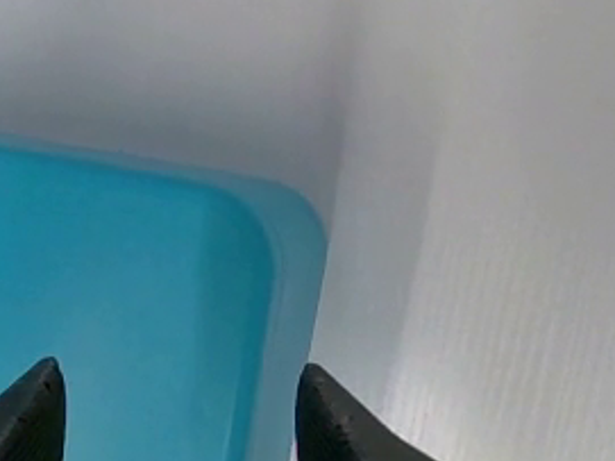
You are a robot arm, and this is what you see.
(1) Compute the depth of the point at column 307, row 239 in camera coordinates. [m]
Solution: 0.252 m
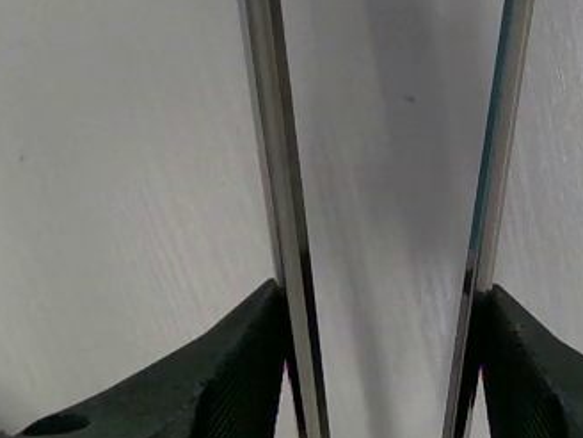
(2) Compute the depth of the point at column 551, row 139 in camera coordinates. [m]
Solution: 0.154 m
